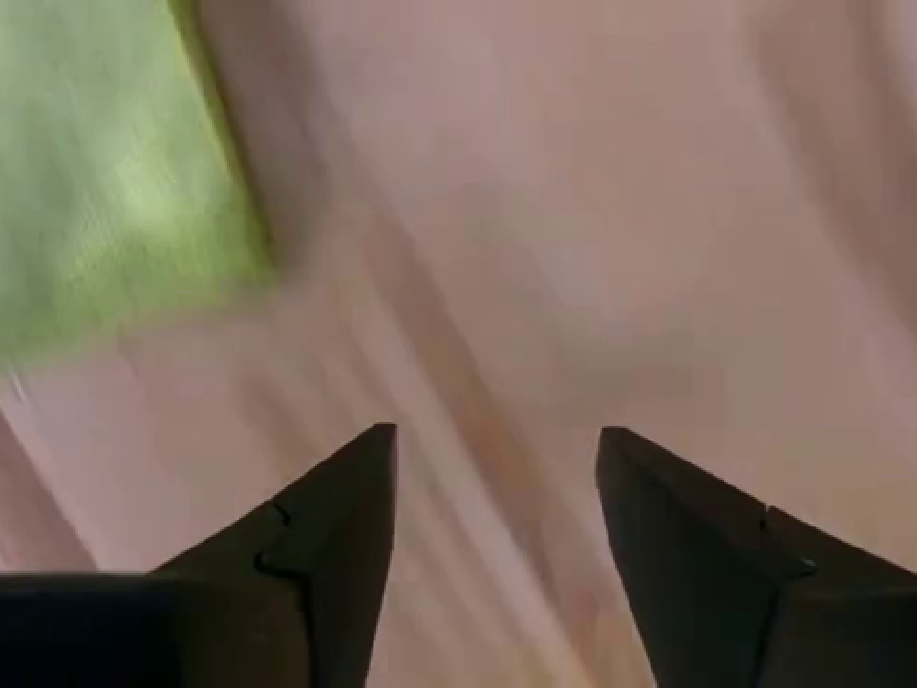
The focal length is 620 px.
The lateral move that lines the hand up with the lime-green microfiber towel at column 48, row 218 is 0.09m left.
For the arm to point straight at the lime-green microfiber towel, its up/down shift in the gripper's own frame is 0.04m up.
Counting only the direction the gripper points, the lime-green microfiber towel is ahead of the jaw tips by 0.03m.
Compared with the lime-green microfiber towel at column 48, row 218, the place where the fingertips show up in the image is lower.
